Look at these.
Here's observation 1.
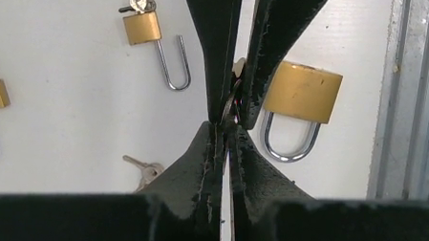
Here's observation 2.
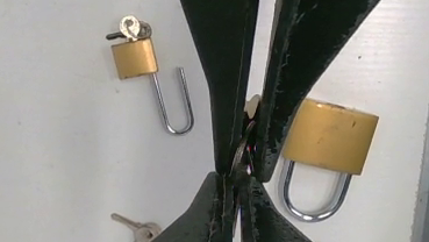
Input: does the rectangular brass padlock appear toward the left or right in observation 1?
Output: left
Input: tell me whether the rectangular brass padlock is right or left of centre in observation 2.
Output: left
